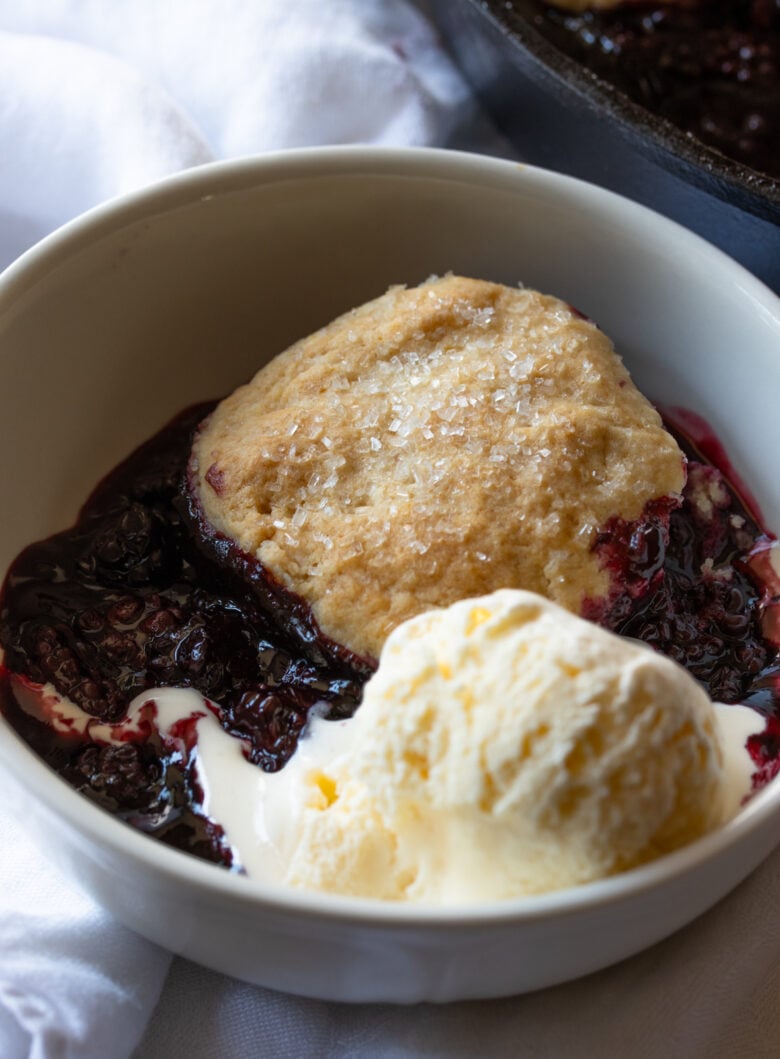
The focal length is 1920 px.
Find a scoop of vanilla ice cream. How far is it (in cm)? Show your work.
Location: (507, 761)
Edge pixels: (288, 831), (713, 714)
Apparent span = √((713 − 288)² + (831 − 714)²) = 441 px
Real span ≈ 5.7 cm
Distance = focal length × real span ÷ apparent span = 1920 × 5.7 ÷ 441 = 24.8 cm
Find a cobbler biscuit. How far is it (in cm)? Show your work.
Location: (432, 454)
Edge pixels: (199, 497), (656, 416)
Apparent span = √((656 − 199)² + (497 − 416)²) = 464 px
Real span ≈ 7.2 cm
Distance = focal length × real span ÷ apparent span = 1920 × 7.2 ÷ 464 = 29.8 cm
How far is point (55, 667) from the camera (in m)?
0.29
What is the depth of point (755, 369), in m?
0.33
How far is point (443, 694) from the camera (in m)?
0.25
